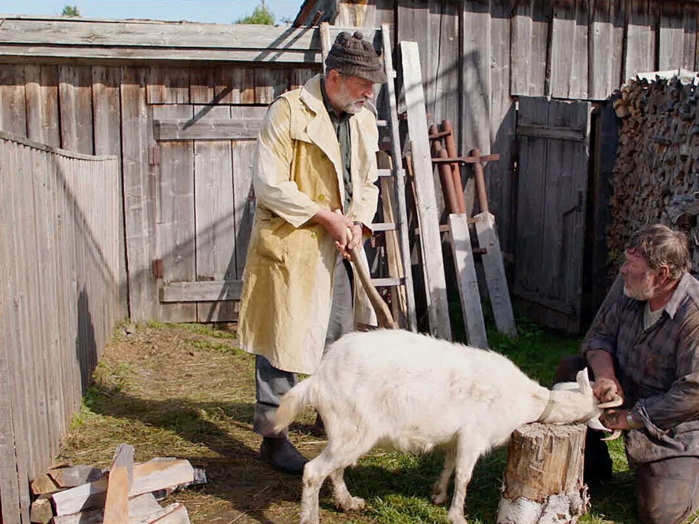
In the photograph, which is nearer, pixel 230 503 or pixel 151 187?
pixel 230 503

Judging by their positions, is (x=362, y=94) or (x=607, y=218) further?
(x=607, y=218)

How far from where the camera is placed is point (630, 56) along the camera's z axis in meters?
8.65

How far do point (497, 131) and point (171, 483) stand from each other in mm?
5503

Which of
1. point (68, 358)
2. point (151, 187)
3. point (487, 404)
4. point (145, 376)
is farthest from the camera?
point (151, 187)

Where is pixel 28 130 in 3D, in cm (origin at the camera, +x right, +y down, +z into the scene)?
(-274, -113, 756)

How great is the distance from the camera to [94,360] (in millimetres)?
6426

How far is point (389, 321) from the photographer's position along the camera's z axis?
5.05 m

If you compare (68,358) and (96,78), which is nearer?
(68,358)

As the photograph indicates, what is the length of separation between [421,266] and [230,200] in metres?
1.86

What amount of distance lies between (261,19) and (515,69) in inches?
926

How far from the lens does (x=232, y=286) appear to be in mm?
8046

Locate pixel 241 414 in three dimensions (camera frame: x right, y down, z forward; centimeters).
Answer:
(-69, 98, 556)

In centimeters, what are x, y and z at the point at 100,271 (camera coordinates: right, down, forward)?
(-192, 7, 680)

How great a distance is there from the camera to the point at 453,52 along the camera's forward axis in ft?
27.1

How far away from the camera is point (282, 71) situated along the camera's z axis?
7748 mm

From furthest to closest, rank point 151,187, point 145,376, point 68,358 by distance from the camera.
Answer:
point 151,187 > point 145,376 > point 68,358

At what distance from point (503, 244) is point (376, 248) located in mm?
1538

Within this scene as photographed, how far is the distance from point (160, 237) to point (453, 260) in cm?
271

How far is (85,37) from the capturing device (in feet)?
23.9

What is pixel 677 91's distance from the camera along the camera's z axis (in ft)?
22.8

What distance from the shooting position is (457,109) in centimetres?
835

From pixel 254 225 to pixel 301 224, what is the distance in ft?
1.11
